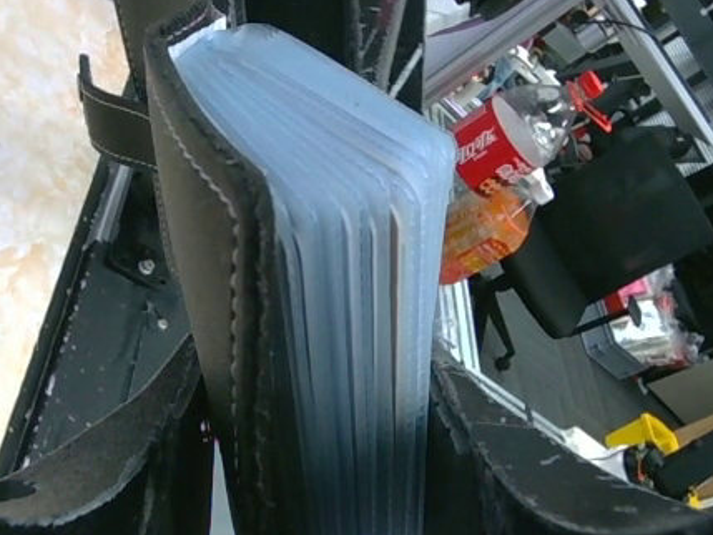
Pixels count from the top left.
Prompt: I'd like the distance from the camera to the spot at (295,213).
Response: ~8.1cm

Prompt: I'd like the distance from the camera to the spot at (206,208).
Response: ~8.8cm

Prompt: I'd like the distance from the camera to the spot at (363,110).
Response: ~9.7cm

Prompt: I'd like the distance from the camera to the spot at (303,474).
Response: ~9.7cm

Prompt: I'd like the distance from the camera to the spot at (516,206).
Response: ~97.3cm

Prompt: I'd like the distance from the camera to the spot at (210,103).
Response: ~9.6cm

